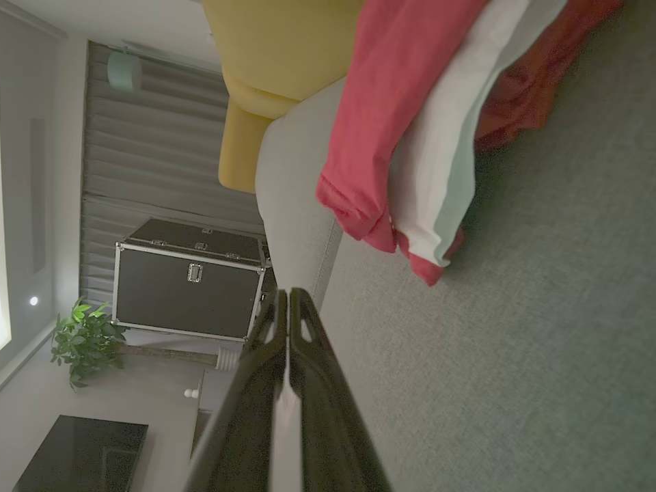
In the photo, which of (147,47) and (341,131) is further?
(147,47)

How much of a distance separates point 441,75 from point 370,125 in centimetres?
4.4

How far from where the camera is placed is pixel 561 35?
139 millimetres

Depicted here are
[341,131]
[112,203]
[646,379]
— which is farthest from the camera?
[112,203]

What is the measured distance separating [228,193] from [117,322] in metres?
1.69

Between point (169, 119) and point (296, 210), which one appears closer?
point (296, 210)

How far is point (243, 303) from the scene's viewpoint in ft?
9.01

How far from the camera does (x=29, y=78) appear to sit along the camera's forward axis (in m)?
2.55

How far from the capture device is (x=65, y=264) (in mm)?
3312

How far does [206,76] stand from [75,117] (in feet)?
4.30

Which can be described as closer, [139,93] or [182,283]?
[182,283]

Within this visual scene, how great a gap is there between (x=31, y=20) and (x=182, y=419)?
3.42 meters

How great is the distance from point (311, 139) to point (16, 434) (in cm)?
317.0

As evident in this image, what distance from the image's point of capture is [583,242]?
0.448 feet

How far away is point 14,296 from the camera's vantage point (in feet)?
8.98

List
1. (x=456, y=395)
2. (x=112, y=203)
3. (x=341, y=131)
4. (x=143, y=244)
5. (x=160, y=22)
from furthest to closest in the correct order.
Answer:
(x=112, y=203) > (x=143, y=244) > (x=160, y=22) > (x=341, y=131) > (x=456, y=395)

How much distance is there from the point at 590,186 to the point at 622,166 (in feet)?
0.04

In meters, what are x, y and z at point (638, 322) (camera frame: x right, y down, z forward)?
(0.099, 0.024, 0.114)

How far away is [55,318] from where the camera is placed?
3.44m

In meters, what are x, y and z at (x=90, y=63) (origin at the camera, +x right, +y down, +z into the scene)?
(-2.207, -1.714, 2.969)

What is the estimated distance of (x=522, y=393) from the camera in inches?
5.58

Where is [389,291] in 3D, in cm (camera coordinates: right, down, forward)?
(4.4, 3.4, 25.3)

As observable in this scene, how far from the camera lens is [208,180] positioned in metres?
3.47
